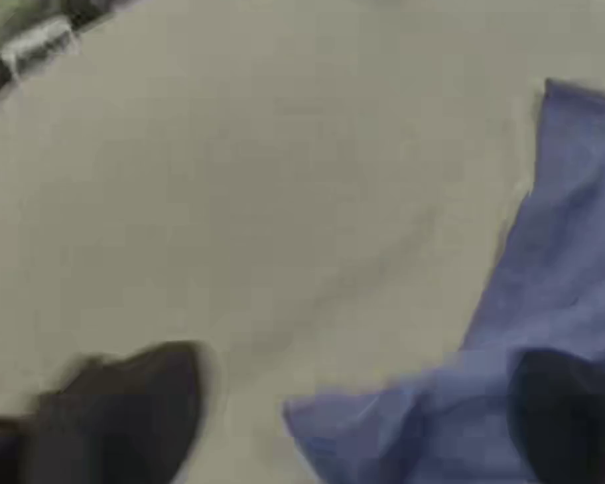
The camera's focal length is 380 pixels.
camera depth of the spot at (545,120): 29 centimetres
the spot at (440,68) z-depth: 39 centimetres
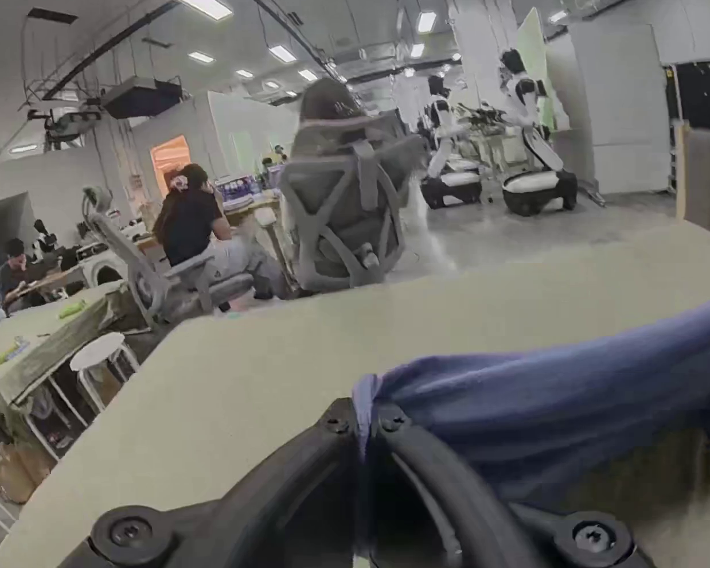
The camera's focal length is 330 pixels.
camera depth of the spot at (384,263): 128 centimetres
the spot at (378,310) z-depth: 88 centimetres
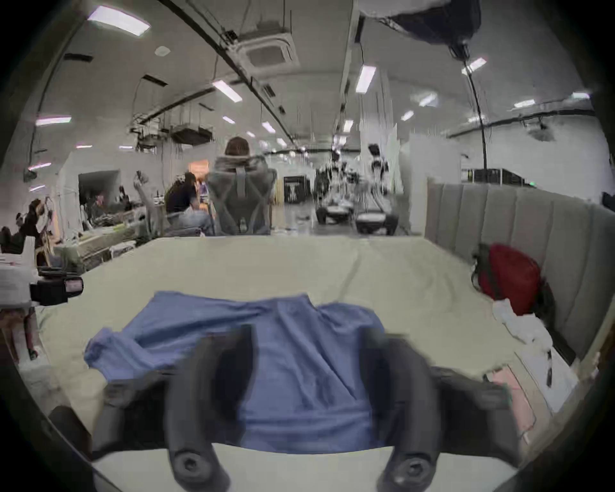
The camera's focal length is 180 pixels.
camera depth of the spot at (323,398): 20 centimetres
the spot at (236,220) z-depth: 131 centimetres
